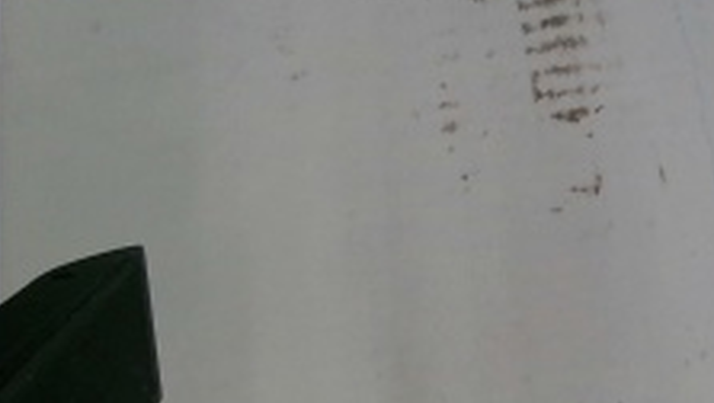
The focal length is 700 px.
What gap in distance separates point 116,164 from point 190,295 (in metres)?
0.062

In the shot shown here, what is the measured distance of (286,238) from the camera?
285 mm

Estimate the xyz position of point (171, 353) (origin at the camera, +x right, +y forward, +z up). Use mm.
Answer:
(-71, 273, -59)

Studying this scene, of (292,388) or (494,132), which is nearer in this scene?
(292,388)

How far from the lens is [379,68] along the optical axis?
30.4 centimetres

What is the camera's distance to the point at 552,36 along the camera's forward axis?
311 millimetres

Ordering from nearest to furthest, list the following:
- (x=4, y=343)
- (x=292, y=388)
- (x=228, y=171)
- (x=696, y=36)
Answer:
(x=4, y=343) < (x=292, y=388) < (x=228, y=171) < (x=696, y=36)

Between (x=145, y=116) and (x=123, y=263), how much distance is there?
0.217 metres

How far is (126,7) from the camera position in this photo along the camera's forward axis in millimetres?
308

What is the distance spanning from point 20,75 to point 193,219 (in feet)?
0.309

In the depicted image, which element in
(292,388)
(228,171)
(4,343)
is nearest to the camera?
(4,343)

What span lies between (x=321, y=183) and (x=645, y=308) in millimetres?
145

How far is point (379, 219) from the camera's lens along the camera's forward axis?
0.944 ft

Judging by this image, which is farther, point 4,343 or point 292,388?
point 292,388

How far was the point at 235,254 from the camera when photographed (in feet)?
0.929

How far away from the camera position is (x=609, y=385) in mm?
273

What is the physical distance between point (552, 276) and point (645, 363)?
52mm

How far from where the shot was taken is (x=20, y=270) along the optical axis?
11.02 inches

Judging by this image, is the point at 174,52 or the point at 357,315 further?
the point at 174,52

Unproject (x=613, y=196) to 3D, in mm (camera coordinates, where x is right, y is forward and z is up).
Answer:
(111, 293, 2)

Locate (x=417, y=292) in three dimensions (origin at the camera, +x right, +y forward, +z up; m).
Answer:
(0.025, 0.281, -0.037)

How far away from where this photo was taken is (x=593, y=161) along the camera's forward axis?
0.972 feet

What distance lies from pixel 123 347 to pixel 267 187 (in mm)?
204
